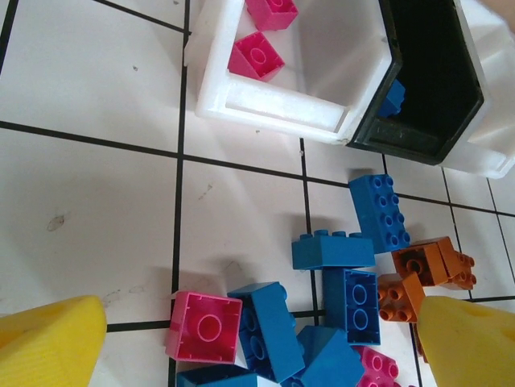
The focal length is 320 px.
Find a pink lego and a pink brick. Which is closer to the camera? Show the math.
Pink lego: at (204, 324), depth: about 16.3 cm
Pink brick: at (269, 14), depth: about 24.7 cm
Depths: 16.3 < 24.7
Closer to the camera: pink lego
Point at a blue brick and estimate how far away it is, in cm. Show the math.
Location: (374, 197)
Edges: (368, 175), (390, 251)
Size in the image = sqrt((390 - 368)^2 + (251 - 175)^2) = 79 px
Physical size: about 6.3 cm
Depth = focal length * physical size / size in the image = 320 * 6.3 / 79 = 25.5 cm
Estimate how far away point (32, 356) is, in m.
0.066
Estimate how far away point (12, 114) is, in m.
0.164
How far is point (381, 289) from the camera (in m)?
0.243
